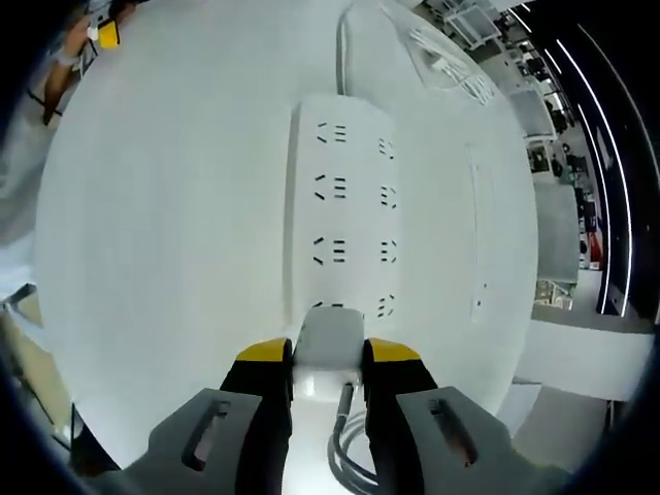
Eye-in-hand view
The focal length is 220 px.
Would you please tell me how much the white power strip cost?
The photo can't show its price.
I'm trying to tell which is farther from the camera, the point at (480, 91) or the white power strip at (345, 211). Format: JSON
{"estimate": "point at (480, 91)"}
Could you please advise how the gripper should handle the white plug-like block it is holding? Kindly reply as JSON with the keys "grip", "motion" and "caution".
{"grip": "Hold the block firmly by its sides between the two fingertips", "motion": "Move it slowly and keep it level", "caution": "Avoid pulling on or snagging the grey cable attached to it"}
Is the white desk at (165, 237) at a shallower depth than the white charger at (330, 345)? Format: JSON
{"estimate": false}
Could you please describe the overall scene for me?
A two-fingered gripper with yellow tips is holding a white block with a grey cable over a rounded white table. A white power strip with rows of sockets lies on the table, with some white cables near the far edge. Around the table is a cluttered indoor space, with shelves or benches of equipment and bright strip lights to the right.
